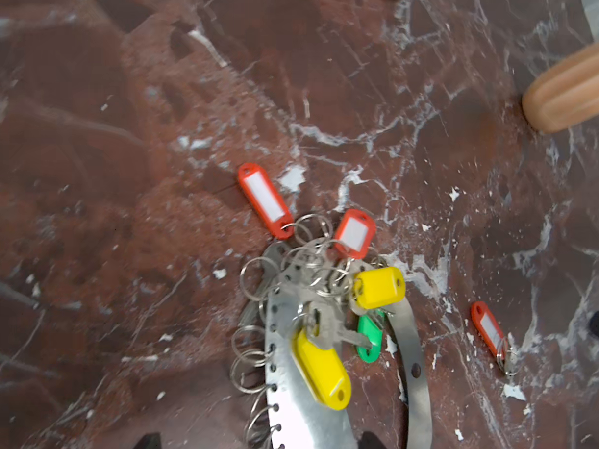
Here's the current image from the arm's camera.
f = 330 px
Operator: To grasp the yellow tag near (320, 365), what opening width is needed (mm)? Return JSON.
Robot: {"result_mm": 23}
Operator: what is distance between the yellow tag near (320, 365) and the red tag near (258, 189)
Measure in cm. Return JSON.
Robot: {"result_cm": 10.0}
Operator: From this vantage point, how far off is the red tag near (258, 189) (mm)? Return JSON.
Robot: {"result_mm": 193}
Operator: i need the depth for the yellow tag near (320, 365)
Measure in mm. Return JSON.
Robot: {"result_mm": 184}
